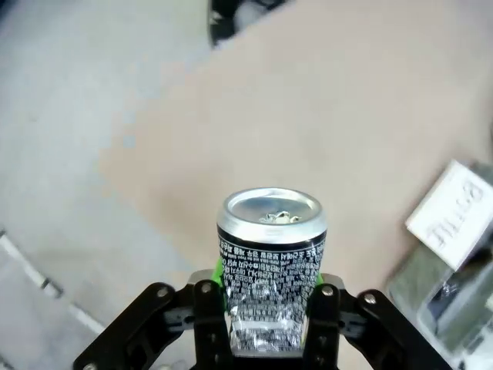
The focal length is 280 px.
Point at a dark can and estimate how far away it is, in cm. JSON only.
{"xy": [269, 258], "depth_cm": 10.1}
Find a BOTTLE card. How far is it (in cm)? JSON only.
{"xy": [451, 223], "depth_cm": 29.3}
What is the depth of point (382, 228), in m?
0.334
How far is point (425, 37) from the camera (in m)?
0.285
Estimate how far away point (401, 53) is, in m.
0.284
